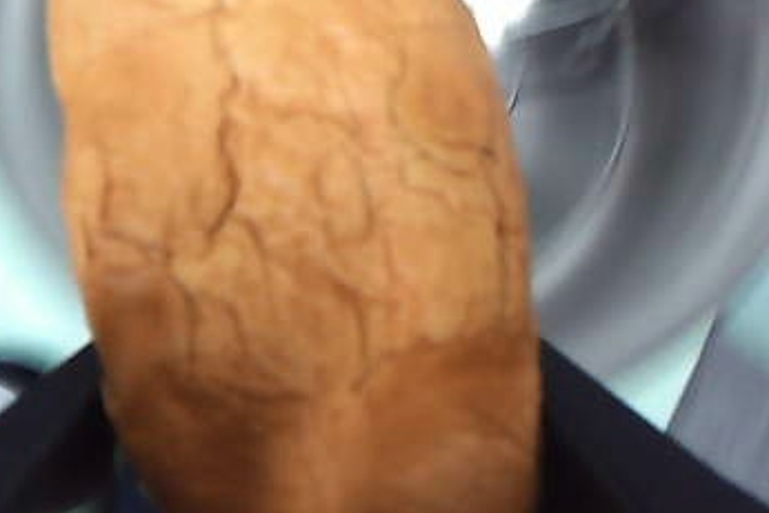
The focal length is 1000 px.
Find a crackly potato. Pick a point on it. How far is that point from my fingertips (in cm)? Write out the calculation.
Where the fingertips would meet: at (316, 361), depth ≈ 12.3 cm
Crackly potato: at (303, 238), depth ≈ 9.4 cm
Ahead = object depth − fingertip depth = 9.4 − 12.3 = -2.9 cm
Right of the fingertips ≈ -0.1 cm
Down from the fingertips ≈ -1.9 cm
Distance = √(ahead² + right² + down²) = √((-2.9)² + (-0.1)² + (-1.9)²) = 3.5 cm
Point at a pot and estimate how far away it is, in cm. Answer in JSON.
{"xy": [650, 34], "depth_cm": 20.6}
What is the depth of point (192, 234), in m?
0.096
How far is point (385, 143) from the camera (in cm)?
9.8
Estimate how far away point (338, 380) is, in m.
0.091
